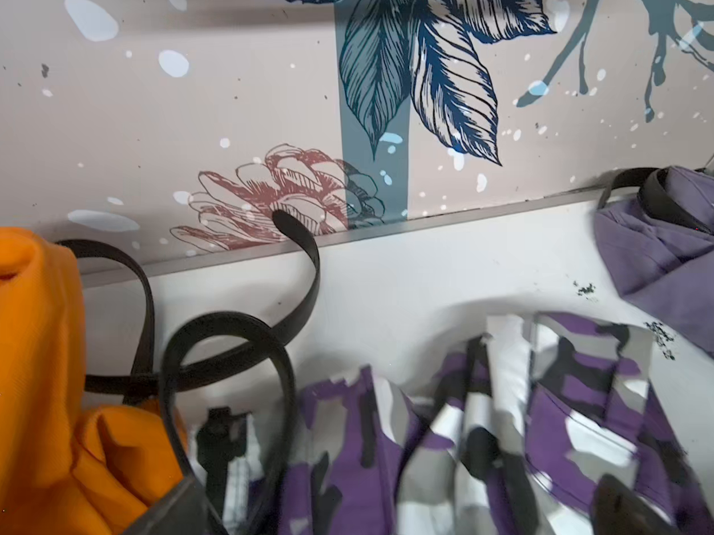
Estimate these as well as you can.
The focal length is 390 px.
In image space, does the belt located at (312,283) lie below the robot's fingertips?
No.

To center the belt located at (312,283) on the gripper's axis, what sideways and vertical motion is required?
Left: 8.9 centimeters, down: 11.1 centimeters.

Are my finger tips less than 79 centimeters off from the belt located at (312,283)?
Yes.

